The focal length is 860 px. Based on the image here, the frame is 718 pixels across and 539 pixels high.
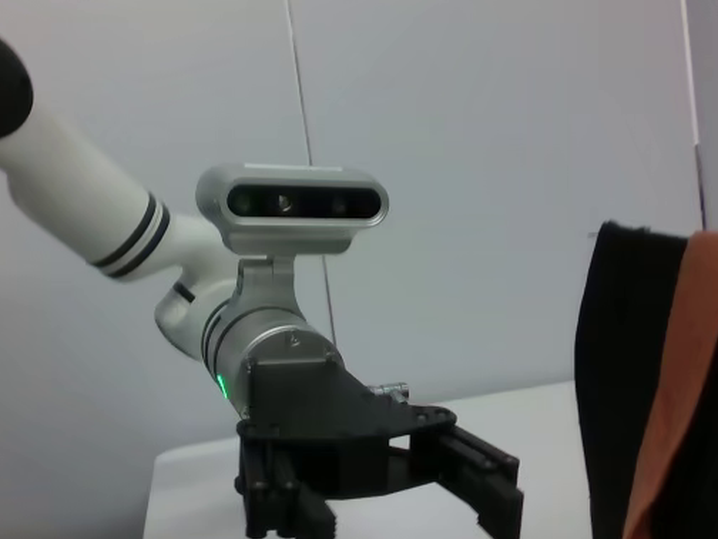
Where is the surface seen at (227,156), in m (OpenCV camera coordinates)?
(-0.128, -0.110, 0.835)

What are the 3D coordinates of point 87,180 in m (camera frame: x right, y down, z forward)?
(-0.168, -0.055, 0.533)

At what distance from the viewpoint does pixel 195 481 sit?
0.756m

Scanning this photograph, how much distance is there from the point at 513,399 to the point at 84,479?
430 mm

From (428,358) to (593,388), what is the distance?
0.543 meters

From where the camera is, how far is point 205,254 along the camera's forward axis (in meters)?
0.597

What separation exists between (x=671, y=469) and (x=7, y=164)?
39.4 cm

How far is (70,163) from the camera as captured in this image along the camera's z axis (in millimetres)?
524

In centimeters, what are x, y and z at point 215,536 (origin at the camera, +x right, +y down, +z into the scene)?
(-10.6, 19.7, 63.6)

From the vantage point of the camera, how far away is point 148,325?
0.839m

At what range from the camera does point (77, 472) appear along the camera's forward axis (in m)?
0.840

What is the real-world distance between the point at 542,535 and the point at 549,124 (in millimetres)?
456

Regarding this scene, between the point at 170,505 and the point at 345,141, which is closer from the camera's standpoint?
the point at 170,505

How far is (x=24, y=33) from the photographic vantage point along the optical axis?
0.796 meters

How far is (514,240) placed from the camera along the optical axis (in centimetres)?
89.4

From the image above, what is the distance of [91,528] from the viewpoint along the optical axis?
846 mm

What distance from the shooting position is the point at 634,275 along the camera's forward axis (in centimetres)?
32.5

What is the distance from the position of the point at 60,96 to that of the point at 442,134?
370 millimetres

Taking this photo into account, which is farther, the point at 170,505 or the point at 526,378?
the point at 526,378

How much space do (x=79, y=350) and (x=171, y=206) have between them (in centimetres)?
16.6

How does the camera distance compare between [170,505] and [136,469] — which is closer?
[170,505]
